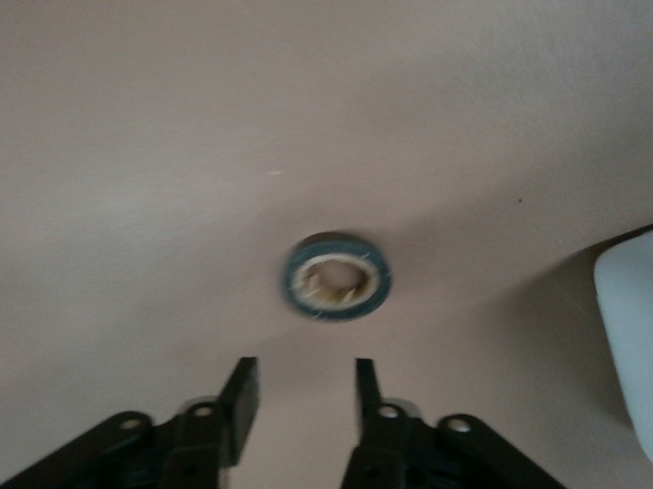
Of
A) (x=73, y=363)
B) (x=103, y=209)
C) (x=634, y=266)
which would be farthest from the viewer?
(x=73, y=363)

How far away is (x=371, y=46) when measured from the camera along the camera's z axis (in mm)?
190

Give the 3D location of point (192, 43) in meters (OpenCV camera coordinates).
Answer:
(-0.068, -0.101, 0.193)

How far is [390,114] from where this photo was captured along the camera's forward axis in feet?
0.647

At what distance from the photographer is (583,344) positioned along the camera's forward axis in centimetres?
22.1

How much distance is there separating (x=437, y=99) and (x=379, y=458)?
16.6 cm

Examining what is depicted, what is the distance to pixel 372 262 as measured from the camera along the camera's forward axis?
209 millimetres

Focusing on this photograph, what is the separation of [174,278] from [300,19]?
15.2 cm

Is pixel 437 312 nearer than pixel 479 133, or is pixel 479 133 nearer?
pixel 479 133

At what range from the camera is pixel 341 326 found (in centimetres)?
22.7

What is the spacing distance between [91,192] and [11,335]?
109 mm

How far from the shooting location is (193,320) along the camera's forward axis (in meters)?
0.231

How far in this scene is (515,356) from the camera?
225 millimetres

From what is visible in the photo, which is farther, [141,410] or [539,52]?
[141,410]

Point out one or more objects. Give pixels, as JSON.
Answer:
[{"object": "black tape ring", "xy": [337, 277]}]

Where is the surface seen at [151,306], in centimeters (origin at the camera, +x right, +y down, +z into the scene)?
(-10.4, 3.3, 23.0)

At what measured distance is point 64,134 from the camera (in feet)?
0.681
